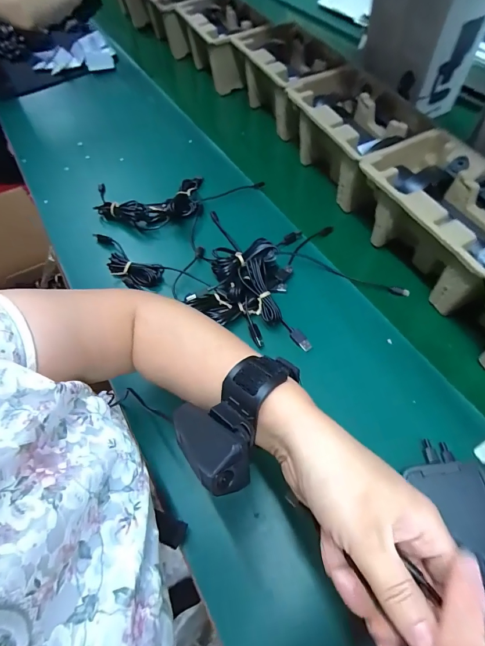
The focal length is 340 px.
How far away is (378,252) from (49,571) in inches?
20.59

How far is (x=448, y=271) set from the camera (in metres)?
0.410

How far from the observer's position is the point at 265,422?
0.218 m

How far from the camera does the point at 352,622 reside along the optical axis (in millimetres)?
294

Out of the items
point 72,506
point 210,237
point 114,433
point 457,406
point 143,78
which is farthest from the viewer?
point 143,78

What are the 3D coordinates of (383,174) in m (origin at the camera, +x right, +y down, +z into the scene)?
(0.183, -0.192, 0.446)

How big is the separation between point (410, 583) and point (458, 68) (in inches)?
31.37

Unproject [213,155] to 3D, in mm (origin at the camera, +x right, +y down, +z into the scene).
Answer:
(-58, -339, 697)

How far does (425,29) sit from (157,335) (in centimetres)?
66.3

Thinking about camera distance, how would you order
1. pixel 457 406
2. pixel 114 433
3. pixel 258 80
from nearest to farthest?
pixel 114 433 → pixel 457 406 → pixel 258 80

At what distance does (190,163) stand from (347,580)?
791mm

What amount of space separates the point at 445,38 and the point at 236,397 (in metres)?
0.685

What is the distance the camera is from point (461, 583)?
0.160 metres

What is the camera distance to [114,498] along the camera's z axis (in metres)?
0.232

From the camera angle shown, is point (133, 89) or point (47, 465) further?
point (133, 89)

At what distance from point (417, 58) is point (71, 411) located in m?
0.751

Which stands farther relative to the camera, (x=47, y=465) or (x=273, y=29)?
(x=273, y=29)

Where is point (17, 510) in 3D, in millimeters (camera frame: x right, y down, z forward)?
(-118, 98, 179)

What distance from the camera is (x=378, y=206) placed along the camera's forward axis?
0.475m

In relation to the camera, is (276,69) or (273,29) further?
(273,29)

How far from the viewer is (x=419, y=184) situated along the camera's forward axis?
1.418ft

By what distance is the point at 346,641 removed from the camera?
289 millimetres

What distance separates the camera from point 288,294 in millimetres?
486
